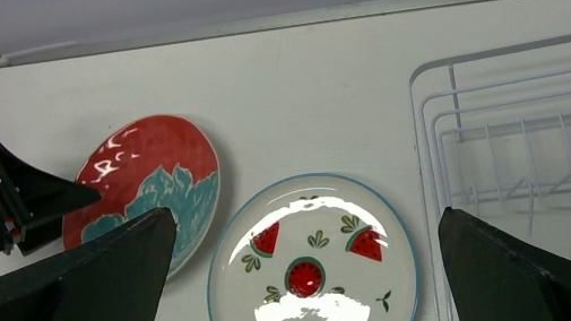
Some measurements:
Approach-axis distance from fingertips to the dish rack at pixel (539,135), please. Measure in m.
0.197m ahead.
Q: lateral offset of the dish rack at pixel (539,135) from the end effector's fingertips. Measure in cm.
21.3cm right, more or less.
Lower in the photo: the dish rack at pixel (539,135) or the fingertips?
In the photo, the fingertips appear lower than the dish rack at pixel (539,135).
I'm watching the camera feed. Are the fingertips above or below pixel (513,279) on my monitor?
In the camera image, the fingertips are above pixel (513,279).
